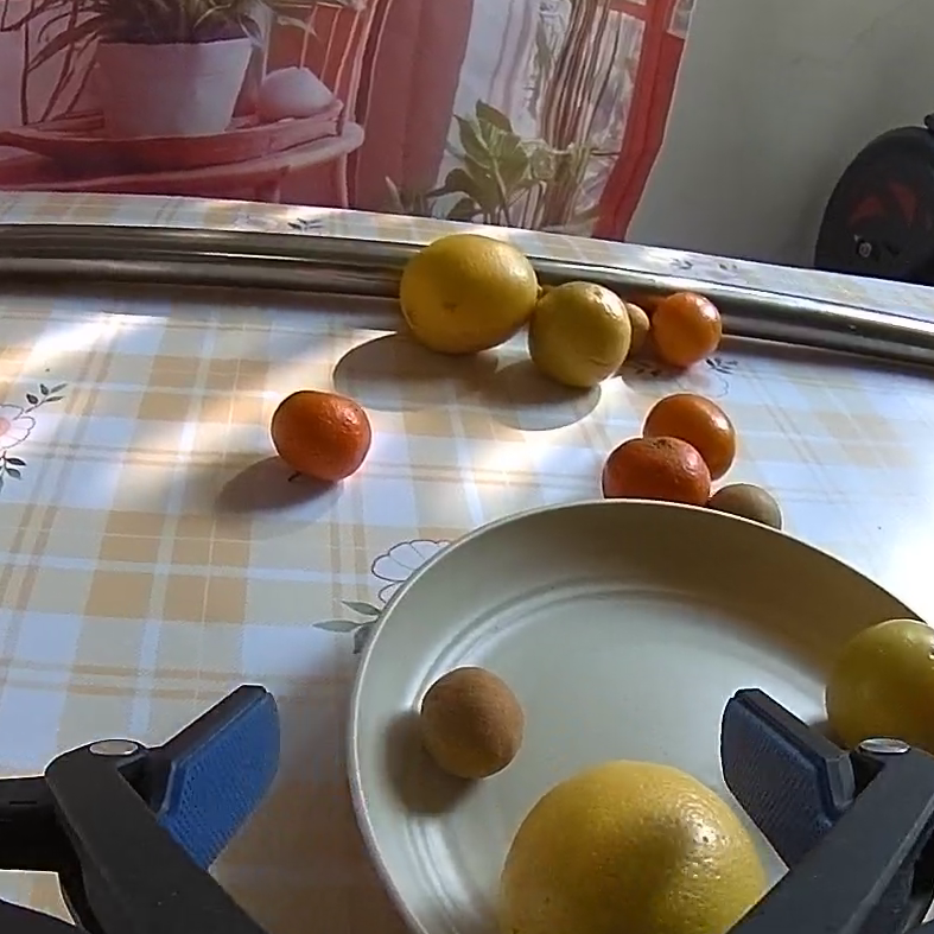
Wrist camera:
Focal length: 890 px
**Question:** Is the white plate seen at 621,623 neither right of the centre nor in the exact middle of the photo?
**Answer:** No

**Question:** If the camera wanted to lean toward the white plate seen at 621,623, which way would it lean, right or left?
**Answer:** Right

